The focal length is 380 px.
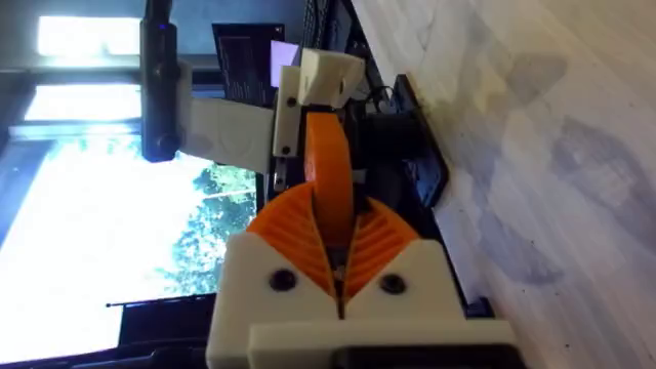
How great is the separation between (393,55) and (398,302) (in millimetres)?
528

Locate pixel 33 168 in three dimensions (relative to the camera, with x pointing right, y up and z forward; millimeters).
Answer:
(-2196, 73, 2749)

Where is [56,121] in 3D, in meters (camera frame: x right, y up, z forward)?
(-2.026, 0.420, 2.753)

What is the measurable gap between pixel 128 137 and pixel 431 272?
3321 millimetres

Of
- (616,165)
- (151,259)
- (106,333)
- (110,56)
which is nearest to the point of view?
(616,165)

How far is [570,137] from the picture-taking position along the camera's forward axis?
25.4 cm

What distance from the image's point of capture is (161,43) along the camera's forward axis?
32.8 centimetres

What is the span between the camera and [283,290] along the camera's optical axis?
13.8 centimetres

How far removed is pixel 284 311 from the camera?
129mm

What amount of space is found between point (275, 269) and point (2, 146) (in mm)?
3539

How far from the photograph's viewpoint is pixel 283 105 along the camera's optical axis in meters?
0.31

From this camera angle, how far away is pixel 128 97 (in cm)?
291.2

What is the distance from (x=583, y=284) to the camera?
0.25 m

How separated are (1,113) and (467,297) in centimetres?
351.5

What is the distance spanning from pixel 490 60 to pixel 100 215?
3.00 meters

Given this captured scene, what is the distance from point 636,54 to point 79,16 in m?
3.22

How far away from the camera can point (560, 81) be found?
26.1 centimetres

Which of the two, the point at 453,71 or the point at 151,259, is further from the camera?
the point at 151,259

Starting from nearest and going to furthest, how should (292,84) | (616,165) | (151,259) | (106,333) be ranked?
(616,165) < (292,84) < (106,333) < (151,259)

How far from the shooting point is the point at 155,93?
332mm

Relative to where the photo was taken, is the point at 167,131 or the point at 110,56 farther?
the point at 110,56

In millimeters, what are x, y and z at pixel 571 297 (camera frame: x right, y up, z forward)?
(165, -83, 259)

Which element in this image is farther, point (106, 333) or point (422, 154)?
point (106, 333)
